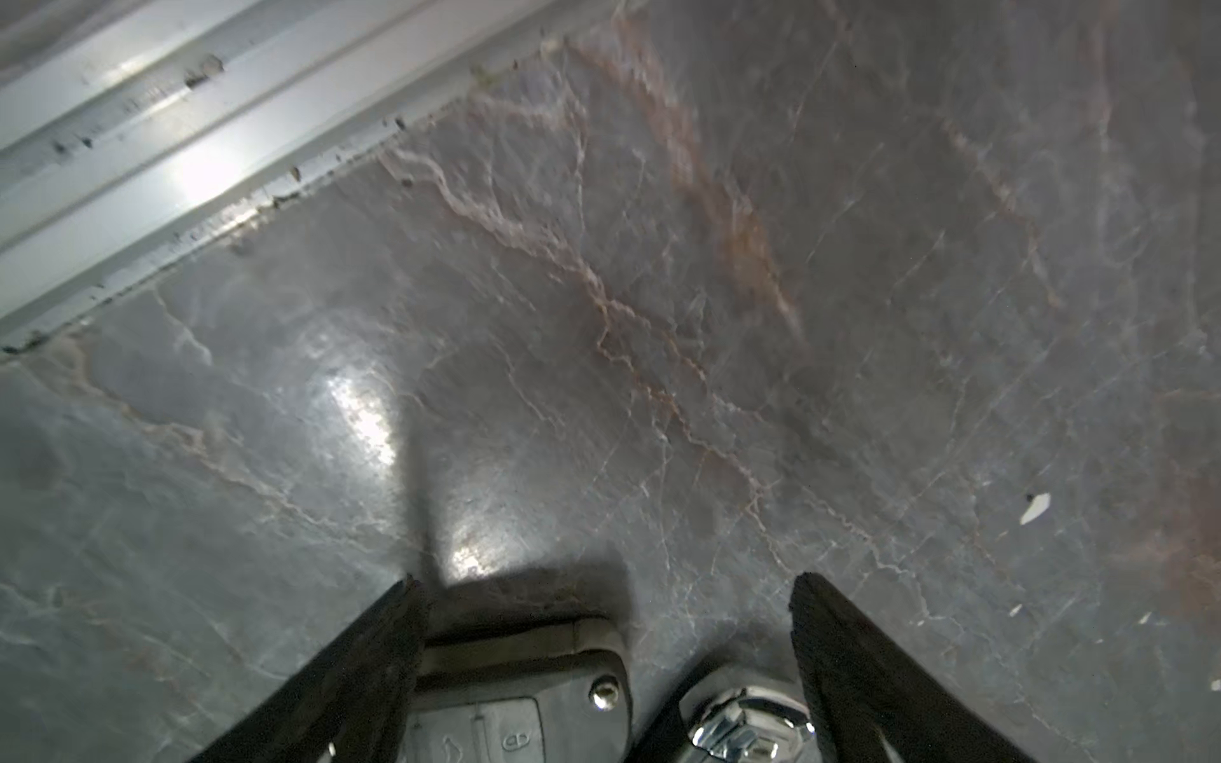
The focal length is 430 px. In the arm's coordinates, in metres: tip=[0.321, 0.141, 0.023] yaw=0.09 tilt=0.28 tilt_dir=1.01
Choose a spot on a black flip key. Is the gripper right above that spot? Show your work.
Black flip key: pixel (516, 694)
Going straight down, the gripper lands at: (601, 571)
Gap right in the image ≈ -0.020 m
Gap up in the image ≈ -0.014 m
Image right, in the arm's axes = (cos(yaw), sin(yaw)) = (cos(0.09), sin(0.09)) = (0.996, 0.090)
Image up, in the arm's axes = (-sin(yaw), cos(yaw)) = (-0.090, 0.996)
Move = gap right · image right + gap up · image up = -0.020 · (0.996, 0.090) + (-0.014) · (-0.090, 0.996) = (-0.019, -0.016) m
Goal = tip + move = (0.321, 0.141) + (-0.019, -0.016) = (0.302, 0.125) m
Distance to move = √((-0.019)² + (-0.016)²) = 0.025 m
Lined up (within 0.02 m)? 0.025 ≥ 0.02, so no
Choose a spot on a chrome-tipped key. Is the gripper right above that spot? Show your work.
Chrome-tipped key: pixel (746, 720)
Going straight down, the gripper lands at: (601, 571)
Gap right in the image ≈ 0.036 m
Gap up in the image ≈ -0.037 m
Image right, in the arm's axes = (cos(yaw), sin(yaw)) = (cos(0.09), sin(0.09)) = (0.996, 0.090)
Image up, in the arm's axes = (-sin(yaw), cos(yaw)) = (-0.090, 0.996)
Move = gap right · image right + gap up · image up = 0.036 · (0.996, 0.090) + (-0.037) · (-0.090, 0.996) = (0.039, -0.034) m
Goal = tip + move = (0.321, 0.141) + (0.039, -0.034) = (0.360, 0.107) m
Distance to move = √(0.039² + (-0.034)²) = 0.052 m
Lined up (within 0.02 m)? 0.052 ≥ 0.02, so no
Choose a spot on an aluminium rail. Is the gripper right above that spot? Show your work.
Aluminium rail: pixel (166, 166)
Going straight down, the gripper lands at: (601, 571)
Gap right in the image ≈ -0.075 m
Gap up in the image ≈ 0.085 m
Image right, in the arm's axes = (cos(yaw), sin(yaw)) = (cos(0.09), sin(0.09)) = (0.996, 0.090)
Image up, in the arm's axes = (-sin(yaw), cos(yaw)) = (-0.090, 0.996)
Move = gap right · image right + gap up · image up = -0.075 · (0.996, 0.090) + 0.085 · (-0.090, 0.996) = (-0.082, 0.078) m
Goal = tip + move = (0.321, 0.141) + (-0.082, 0.078) = (0.239, 0.219) m
Distance to move = √((-0.082)² + 0.078²) = 0.113 m
Lined up (within 0.02 m)? 0.113 ≥ 0.02, so no
